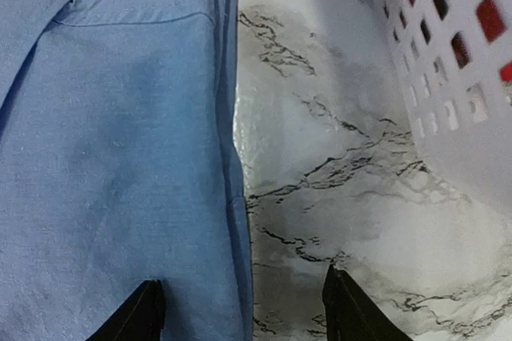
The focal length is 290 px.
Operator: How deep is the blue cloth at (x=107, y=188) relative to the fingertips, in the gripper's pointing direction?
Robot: 1.5 centimeters
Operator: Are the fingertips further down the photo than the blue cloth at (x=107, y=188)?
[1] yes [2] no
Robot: 1
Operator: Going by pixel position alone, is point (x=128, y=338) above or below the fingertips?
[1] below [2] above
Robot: 1
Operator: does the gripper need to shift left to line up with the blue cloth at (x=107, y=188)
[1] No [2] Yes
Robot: 2
